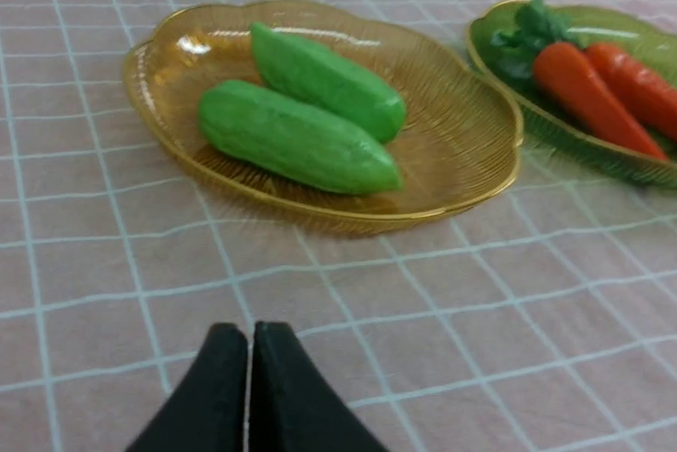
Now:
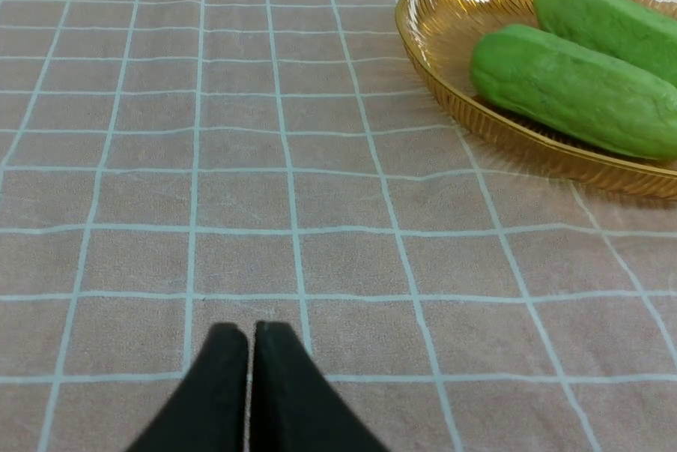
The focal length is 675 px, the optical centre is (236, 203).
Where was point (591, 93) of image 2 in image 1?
[298, 143]
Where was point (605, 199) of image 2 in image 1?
[322, 234]
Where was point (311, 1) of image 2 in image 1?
[47, 50]
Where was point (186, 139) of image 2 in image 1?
out of view
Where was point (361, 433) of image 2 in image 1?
on the gripper
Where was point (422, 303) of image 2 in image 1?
[166, 365]
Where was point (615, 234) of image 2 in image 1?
[331, 268]
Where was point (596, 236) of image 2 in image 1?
[314, 273]
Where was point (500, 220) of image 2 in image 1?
[233, 269]
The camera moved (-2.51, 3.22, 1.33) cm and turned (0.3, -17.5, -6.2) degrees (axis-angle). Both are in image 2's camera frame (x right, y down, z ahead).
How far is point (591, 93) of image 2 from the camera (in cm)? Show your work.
Match in image 1: (298, 143)
Lens distortion: small
With the camera's turn undone = (298, 143) rotated by (-0.3, 17.5, 6.2) degrees = (525, 161)
Disparity in y = 161 - 93 = 68 px
Pixels from centre = 161 - 203 = -42 px
Depth = (focal length · move down - pixels from centre · move ahead) / disparity = (675 · 3.22 - (-42) · 1.33) / 68 = (2173.5 - (-55.86)) / 68 = 2229.36 / 68 = 32.8 cm
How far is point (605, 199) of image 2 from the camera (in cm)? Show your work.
Match in image 1: (322, 234)
Lens distortion: small
With the camera's turn undone = (322, 234) rotated by (-0.3, 17.5, 6.2) degrees = (542, 262)
Disparity in x = 542 - 605 = -63 px
Pixels from centre = 542 - 236 = 306 px
Depth = (focal length · move right - pixels from centre · move ahead) / disparity = (675 · (-2.51) - 306 · 1.33) / (-63) = (-1694.25 - 406.98) / (-63) = -2101.23 / (-63) = 33.4 cm
